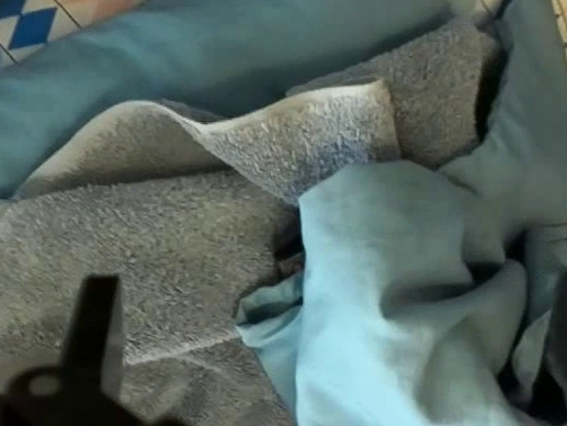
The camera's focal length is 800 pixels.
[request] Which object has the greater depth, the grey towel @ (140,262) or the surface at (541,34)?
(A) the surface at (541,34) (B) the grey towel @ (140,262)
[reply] A
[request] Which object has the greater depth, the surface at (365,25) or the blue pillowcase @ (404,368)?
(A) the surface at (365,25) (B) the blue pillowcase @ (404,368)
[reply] A
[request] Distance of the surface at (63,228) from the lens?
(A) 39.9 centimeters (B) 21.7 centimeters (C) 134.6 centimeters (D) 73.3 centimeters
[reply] A
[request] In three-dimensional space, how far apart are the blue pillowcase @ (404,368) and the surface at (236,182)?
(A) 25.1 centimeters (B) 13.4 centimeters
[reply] B
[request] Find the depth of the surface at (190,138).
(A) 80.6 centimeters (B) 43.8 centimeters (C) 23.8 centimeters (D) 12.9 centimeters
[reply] B
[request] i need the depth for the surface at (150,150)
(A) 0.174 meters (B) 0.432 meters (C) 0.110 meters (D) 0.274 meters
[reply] B
